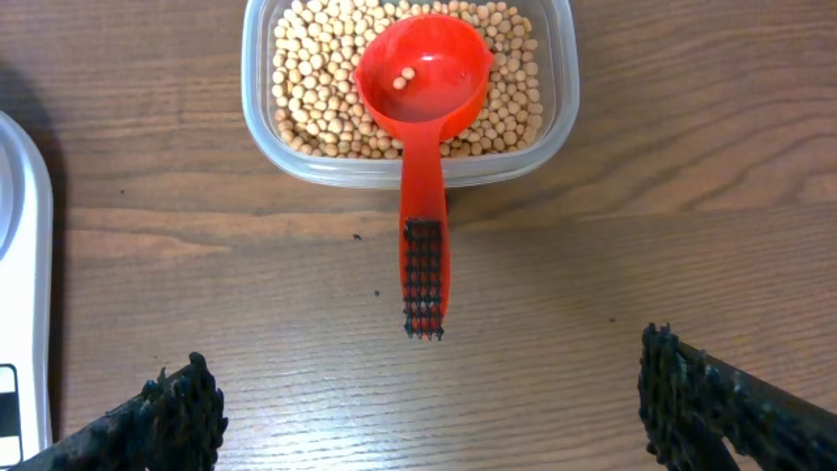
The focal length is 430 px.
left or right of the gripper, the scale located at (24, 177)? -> Left
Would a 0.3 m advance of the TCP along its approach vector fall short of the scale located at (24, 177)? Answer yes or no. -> No
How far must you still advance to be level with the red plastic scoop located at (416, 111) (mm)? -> 163 mm
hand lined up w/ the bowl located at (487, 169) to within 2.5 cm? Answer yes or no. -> No
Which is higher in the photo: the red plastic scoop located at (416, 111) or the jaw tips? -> The red plastic scoop located at (416, 111)
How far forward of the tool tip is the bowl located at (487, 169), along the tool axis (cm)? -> 12.1 cm
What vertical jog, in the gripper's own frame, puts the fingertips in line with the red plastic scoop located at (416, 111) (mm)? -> Up by 36 mm
